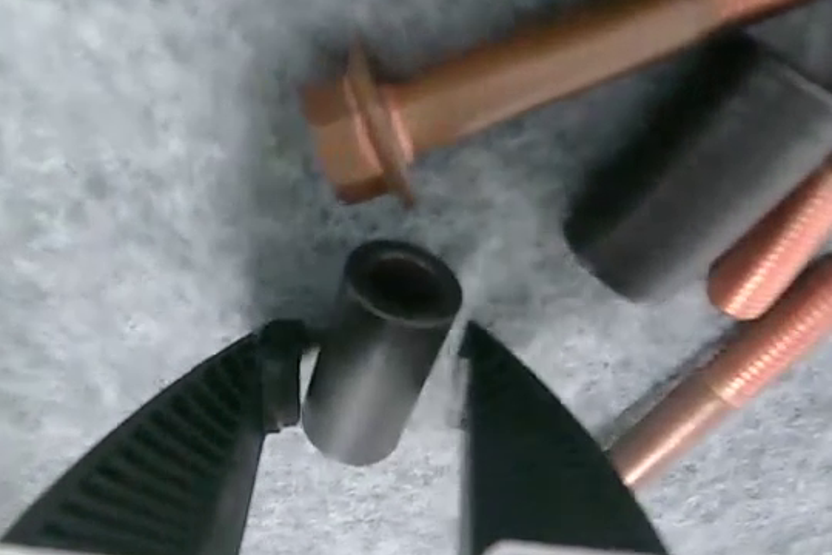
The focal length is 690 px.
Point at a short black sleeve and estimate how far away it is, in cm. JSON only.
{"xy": [379, 353], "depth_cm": 10.0}
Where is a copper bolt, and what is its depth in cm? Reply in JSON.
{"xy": [538, 60], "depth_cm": 8.0}
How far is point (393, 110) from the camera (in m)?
0.080
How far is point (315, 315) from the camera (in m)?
0.117
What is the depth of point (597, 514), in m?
0.083
